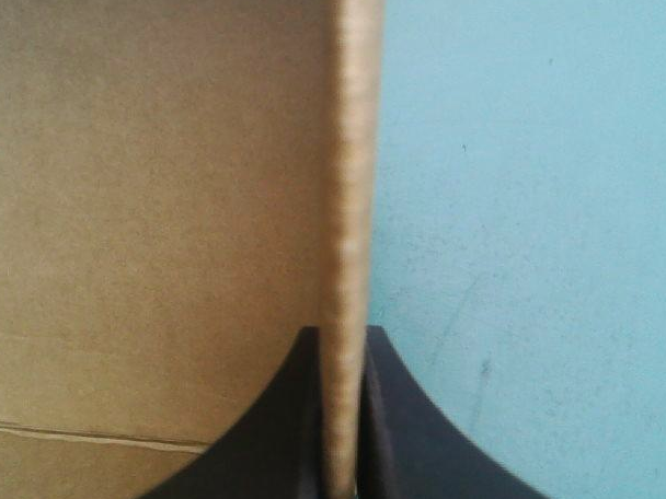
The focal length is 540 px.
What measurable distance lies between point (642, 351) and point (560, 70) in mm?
193

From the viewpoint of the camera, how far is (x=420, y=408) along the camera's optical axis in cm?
8.8

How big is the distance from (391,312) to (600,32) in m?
0.246

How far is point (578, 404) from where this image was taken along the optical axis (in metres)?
0.335

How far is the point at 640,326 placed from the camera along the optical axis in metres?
0.341

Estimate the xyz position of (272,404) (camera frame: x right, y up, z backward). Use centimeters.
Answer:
(-1.0, -2.5, -8.8)

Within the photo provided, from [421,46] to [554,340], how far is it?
218 millimetres

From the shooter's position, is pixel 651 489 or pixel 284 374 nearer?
pixel 284 374

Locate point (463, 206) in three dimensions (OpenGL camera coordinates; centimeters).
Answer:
(8.7, 2.9, -35.8)

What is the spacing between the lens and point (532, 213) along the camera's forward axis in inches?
13.99

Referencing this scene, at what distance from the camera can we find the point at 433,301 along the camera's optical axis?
0.348 meters

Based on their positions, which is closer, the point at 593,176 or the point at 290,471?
the point at 290,471

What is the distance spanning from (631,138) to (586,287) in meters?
0.107

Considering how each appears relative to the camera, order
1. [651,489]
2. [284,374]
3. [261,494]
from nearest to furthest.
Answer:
[261,494] → [284,374] → [651,489]

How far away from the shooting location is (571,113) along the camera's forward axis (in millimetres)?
366

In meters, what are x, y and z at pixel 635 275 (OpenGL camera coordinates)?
(0.192, -0.016, -0.346)

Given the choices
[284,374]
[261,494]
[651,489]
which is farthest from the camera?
[651,489]

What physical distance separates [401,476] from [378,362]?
36mm

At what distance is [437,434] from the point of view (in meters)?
0.079

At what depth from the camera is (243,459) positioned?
7.2 cm

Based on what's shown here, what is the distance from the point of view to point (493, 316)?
0.345 meters

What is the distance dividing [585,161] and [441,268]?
0.397ft

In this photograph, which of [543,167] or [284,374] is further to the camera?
[543,167]
